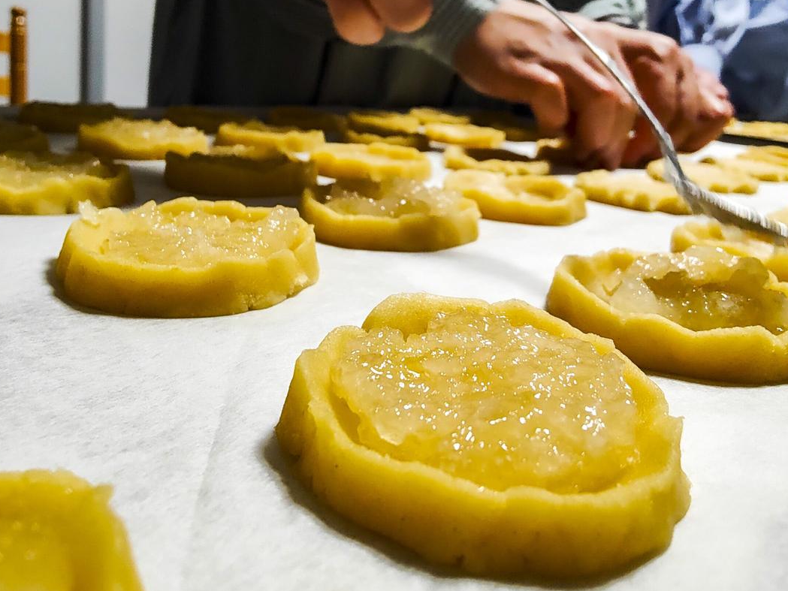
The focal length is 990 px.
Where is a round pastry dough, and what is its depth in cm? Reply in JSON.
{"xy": [487, 439], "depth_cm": 18.5}
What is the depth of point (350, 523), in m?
0.180
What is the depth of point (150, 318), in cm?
23.7
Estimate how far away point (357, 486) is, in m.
0.179
